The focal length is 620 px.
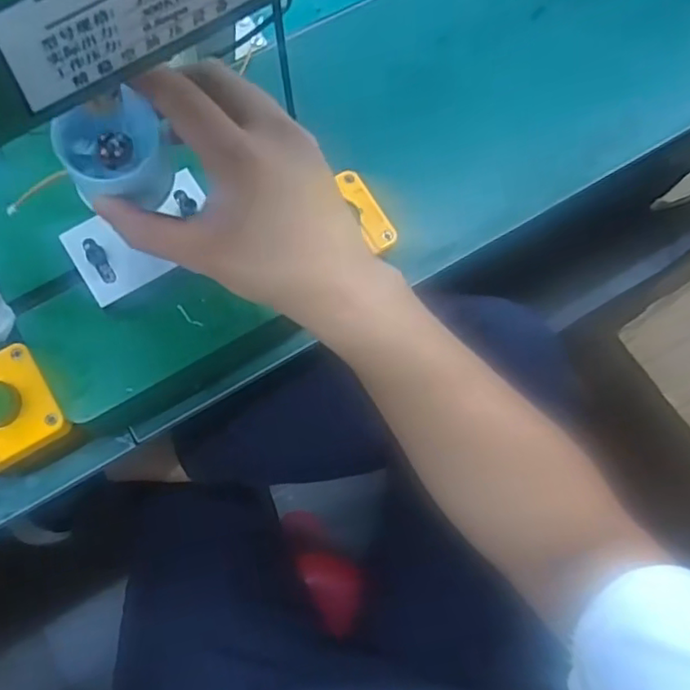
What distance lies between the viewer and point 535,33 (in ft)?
1.979

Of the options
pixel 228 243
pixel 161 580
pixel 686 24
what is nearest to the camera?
pixel 228 243

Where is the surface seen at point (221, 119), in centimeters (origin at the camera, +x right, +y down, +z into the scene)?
(-5.7, -10.2, 27.9)

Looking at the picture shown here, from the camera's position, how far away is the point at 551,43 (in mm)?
602

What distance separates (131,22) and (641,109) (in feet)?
1.842

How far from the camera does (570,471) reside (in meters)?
0.378

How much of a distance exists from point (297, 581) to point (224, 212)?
0.442 m

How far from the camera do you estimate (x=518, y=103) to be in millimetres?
582

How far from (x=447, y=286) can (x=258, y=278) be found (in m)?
0.925

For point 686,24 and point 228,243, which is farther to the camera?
point 686,24

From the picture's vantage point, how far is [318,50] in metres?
0.558

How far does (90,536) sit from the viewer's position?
3.728 feet

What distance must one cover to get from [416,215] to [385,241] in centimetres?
10.9

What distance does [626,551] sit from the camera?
1.290 feet

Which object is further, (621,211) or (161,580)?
(621,211)

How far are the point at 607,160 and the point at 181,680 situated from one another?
58.5 centimetres

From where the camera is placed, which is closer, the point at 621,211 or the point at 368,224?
the point at 368,224

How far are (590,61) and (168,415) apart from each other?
0.496 m

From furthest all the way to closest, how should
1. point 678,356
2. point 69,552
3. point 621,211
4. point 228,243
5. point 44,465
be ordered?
point 69,552 → point 621,211 → point 678,356 → point 44,465 → point 228,243

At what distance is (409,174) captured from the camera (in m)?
0.562

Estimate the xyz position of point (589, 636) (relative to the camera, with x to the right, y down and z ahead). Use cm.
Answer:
(12.8, 15.5, 34.4)

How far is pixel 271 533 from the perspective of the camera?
24.11 inches

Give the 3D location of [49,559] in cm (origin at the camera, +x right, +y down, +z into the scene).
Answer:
(-56.4, 41.0, 110.2)
